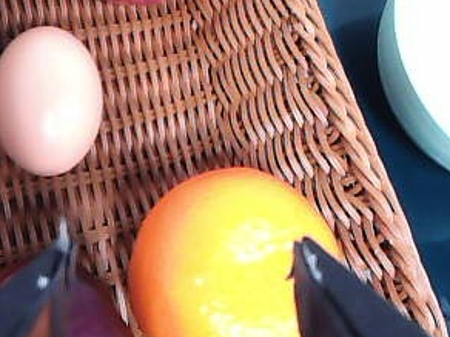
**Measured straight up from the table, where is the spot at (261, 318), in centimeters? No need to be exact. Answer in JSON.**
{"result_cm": 7}

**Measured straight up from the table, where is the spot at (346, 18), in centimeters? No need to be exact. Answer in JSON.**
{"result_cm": 0}

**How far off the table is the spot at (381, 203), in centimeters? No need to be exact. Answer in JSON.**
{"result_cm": 6}

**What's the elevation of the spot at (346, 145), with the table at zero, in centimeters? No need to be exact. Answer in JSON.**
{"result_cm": 6}

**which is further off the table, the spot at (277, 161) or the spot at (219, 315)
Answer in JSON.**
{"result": "spot at (219, 315)"}

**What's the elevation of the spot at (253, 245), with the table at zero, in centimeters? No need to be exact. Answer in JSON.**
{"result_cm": 7}

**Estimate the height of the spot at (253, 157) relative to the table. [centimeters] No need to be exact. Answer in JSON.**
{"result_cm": 2}

